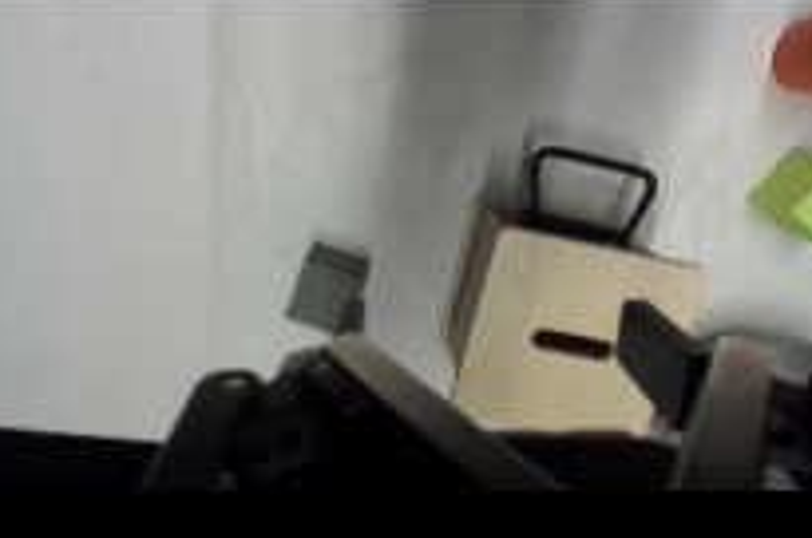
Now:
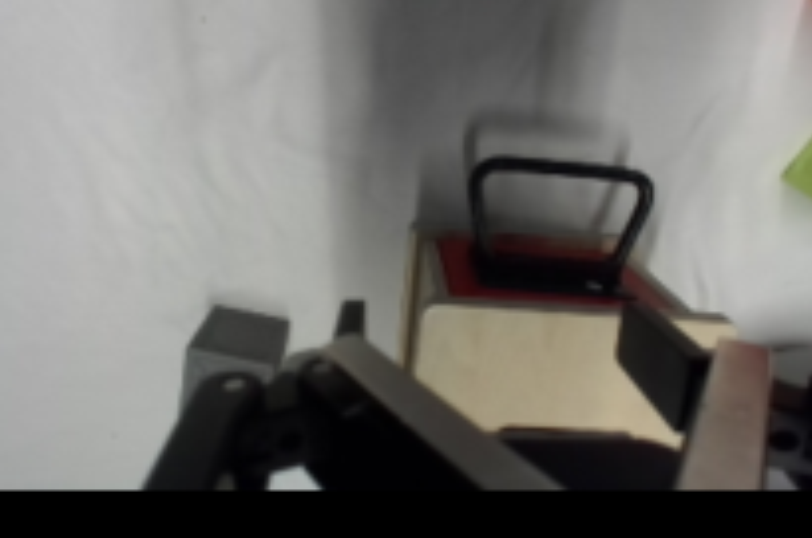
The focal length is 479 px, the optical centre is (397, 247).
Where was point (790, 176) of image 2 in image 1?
[753, 198]
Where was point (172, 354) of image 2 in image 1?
[272, 278]
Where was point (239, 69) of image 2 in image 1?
[375, 67]
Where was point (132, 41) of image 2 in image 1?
[305, 38]
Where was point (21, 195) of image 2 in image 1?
[194, 137]
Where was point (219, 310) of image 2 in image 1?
[319, 246]
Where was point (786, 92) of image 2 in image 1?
[752, 135]
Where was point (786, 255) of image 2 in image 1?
[749, 258]
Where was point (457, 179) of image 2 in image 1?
[514, 169]
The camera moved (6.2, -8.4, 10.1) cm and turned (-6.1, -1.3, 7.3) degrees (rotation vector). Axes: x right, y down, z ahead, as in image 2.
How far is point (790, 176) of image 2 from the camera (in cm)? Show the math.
Match in image 1: (753, 198)
Lens distortion: small
Without the rotation = (753, 198) rotated by (6.1, 1.3, -7.3) degrees = (765, 97)
Parallax in y = 97 − 176 = -79 px
Pixels from centre = 97 − 247 = -150 px
Depth = (focal length × move down − pixels from centre × move ahead) ÷ parallax = (479 × (-8.4) − (-150) × 10.1) ÷ (-79) = (-4023.6 − (-1515)) ÷ (-79) = -2508.6 ÷ (-79) = 31.8 cm
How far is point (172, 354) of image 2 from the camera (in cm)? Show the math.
Match in image 1: (272, 278)
Lens distortion: small
Without the rotation = (272, 278) rotated by (6.1, 1.3, -7.3) degrees = (286, 242)
Parallax in x = 286 − 172 = 114 px
Pixels from centre = 286 − 397 = -111 px
Depth = (focal length × move right − pixels from centre × move ahead) ÷ parallax = (479 × 6.2 − (-111) × 10.1) ÷ 114 = (2969.8 − (-1121.1)) ÷ 114 = 4090.9 ÷ 114 = 35.9 cm
